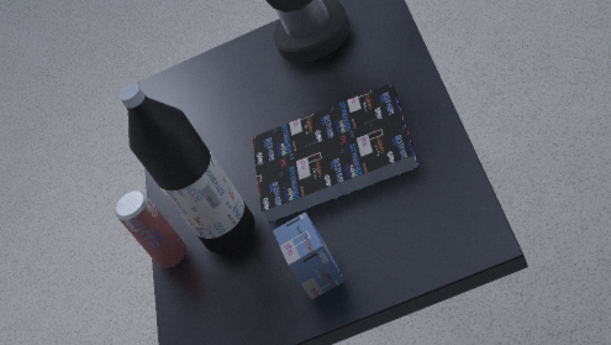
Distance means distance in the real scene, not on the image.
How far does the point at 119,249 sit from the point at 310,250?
5.208 feet

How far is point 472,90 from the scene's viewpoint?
8.489 feet

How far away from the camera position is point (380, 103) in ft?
4.748

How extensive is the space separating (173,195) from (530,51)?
5.140 feet

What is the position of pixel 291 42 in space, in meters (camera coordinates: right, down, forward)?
(-0.024, -0.227, 1.625)

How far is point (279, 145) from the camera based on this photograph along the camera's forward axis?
4.833ft

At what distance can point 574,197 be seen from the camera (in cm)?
222.9

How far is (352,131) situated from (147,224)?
13.40 inches

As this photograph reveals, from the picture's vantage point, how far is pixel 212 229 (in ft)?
4.487

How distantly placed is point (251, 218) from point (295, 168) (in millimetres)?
101

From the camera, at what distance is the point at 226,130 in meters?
1.594

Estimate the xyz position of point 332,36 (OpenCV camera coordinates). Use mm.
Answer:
(47, -234, 1601)

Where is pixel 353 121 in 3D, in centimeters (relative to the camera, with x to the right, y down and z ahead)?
(7.5, -7.9, 144.3)

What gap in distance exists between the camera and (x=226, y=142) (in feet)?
5.162

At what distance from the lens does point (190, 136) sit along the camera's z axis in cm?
127.3

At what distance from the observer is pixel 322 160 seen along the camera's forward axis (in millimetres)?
1415
